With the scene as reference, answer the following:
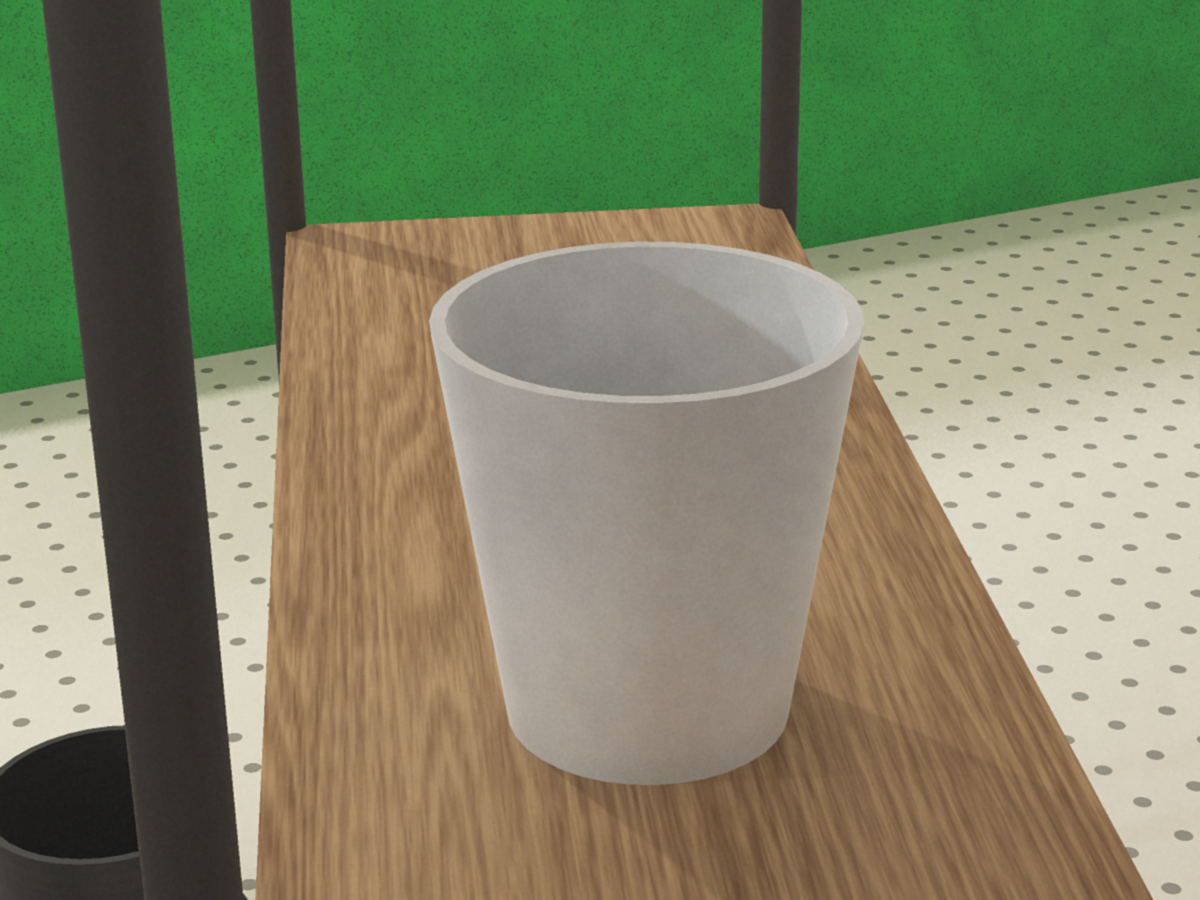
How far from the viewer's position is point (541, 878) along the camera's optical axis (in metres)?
0.427

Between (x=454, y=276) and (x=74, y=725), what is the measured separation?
1.307ft

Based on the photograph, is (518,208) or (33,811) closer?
(33,811)

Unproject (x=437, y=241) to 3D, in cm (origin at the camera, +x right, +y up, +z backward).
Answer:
(-5.1, 6.6, -73.7)

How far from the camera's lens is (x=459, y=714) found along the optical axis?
0.479 m

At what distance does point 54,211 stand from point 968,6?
61.0 cm

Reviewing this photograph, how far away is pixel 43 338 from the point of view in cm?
134.6

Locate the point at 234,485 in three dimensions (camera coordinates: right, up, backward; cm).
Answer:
(-19.3, -1.9, -123.3)

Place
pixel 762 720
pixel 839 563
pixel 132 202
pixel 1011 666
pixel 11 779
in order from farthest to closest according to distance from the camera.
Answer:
pixel 11 779 → pixel 839 563 → pixel 1011 666 → pixel 762 720 → pixel 132 202

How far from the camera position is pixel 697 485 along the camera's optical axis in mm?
417

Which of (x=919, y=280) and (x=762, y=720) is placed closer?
(x=762, y=720)

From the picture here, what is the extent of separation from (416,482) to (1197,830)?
47.8 centimetres

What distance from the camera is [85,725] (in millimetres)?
1017

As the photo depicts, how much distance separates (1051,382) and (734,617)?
0.939m

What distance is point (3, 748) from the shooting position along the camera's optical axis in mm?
1001

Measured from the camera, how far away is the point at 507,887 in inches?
16.71

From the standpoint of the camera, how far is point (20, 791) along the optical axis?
0.841 metres

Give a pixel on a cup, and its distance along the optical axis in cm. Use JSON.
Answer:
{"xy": [647, 498], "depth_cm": 41.8}
